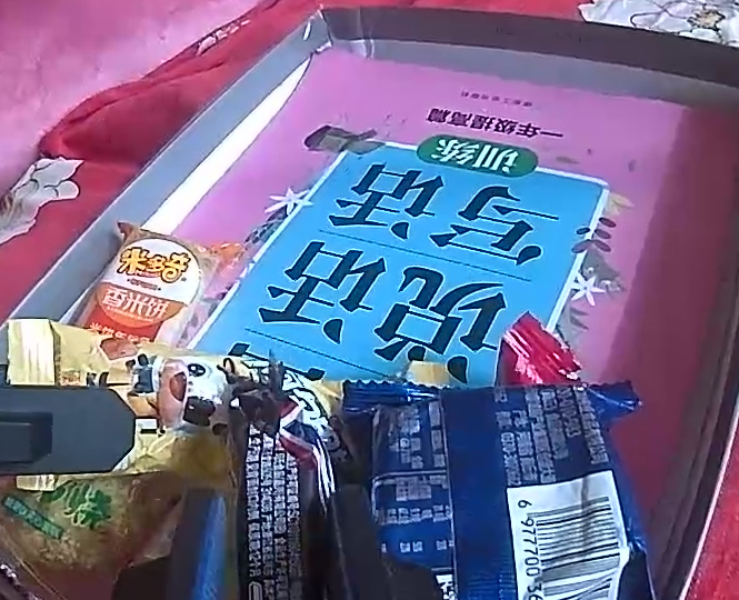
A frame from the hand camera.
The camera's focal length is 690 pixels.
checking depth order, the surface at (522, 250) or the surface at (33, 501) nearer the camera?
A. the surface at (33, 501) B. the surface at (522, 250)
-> A
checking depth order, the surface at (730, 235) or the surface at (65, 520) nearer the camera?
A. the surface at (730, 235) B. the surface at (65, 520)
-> B
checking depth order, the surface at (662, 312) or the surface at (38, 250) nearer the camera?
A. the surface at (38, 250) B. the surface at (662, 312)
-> B
